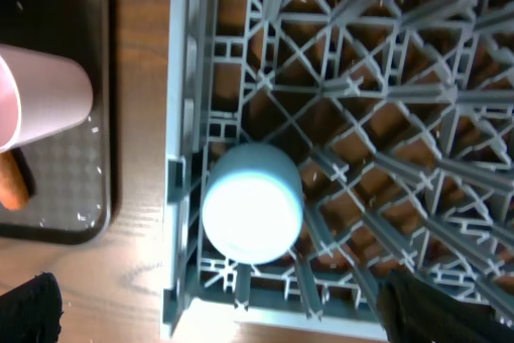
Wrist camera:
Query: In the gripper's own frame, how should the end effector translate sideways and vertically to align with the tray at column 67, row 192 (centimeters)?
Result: Left by 15.2 cm, then down by 7.9 cm
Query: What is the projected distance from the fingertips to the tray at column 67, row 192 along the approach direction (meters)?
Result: 0.226 m
